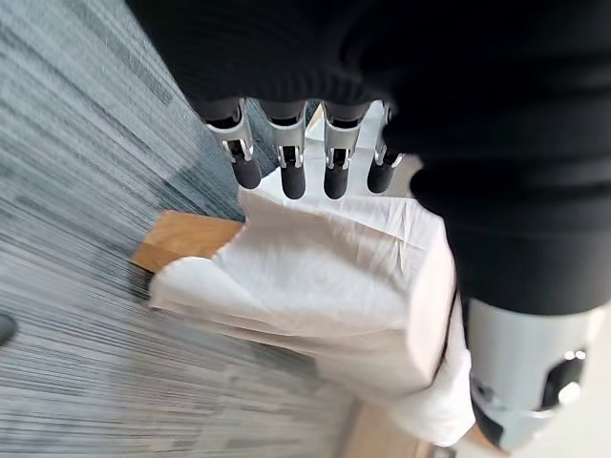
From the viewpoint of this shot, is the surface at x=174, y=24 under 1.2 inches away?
nope

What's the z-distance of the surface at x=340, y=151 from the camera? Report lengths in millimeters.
The distance between the lens and the surface at x=340, y=151 is 154 millimeters.

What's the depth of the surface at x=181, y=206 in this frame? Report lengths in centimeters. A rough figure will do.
The depth of the surface at x=181, y=206 is 70 centimeters.

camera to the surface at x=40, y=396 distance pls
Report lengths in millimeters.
From the viewpoint of this photo, the surface at x=40, y=396 is 547 millimeters away.

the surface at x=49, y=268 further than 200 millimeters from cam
yep

